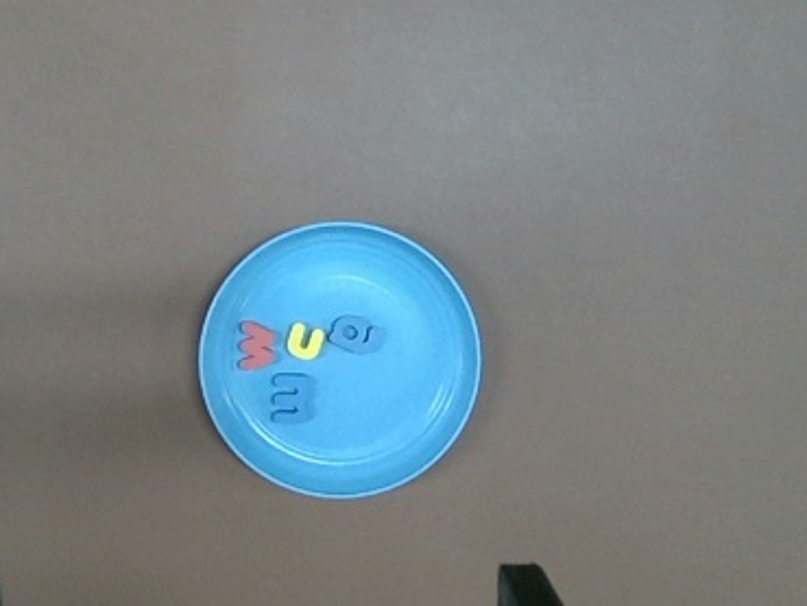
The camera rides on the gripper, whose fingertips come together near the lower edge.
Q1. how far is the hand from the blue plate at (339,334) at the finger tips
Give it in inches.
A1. About 17.6 inches

